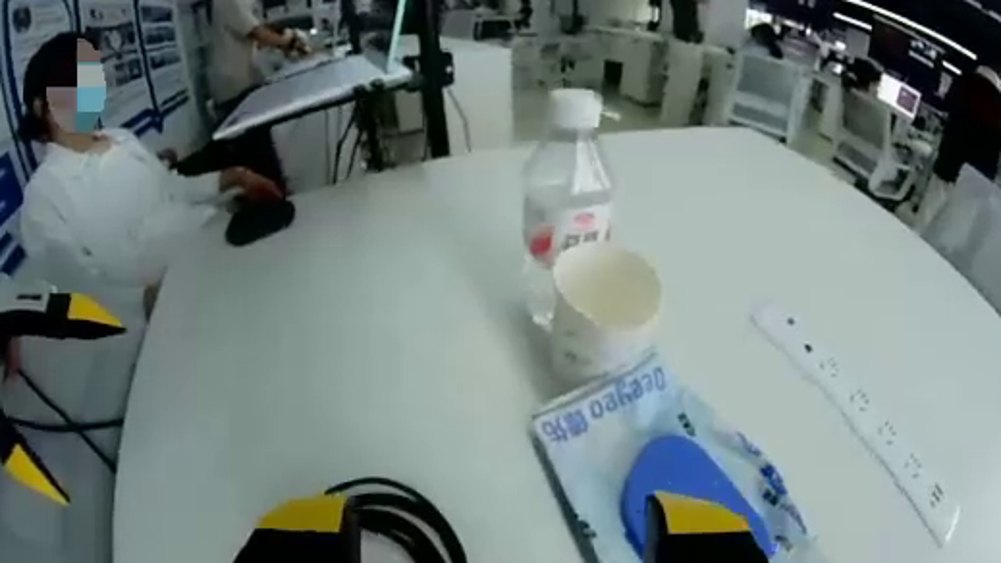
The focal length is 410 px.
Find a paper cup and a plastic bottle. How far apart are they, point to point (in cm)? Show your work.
Paper cup: pixel (610, 294), depth: about 22.9 cm
Plastic bottle: pixel (568, 184), depth: about 23.3 cm
Offset in the image plane: about 7.0 cm
Depth offset = 23.3 - 22.9 = 0.4 cm
Distance = sqrt(offset in the image plane^2 + depth offset^2) = sqrt(7.0^2 + 0.4^2) = 7.0 cm
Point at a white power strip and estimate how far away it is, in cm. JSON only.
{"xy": [782, 326], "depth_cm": 30.7}
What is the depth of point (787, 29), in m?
1.863
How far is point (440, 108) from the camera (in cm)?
63.5
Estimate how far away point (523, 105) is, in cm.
348.4
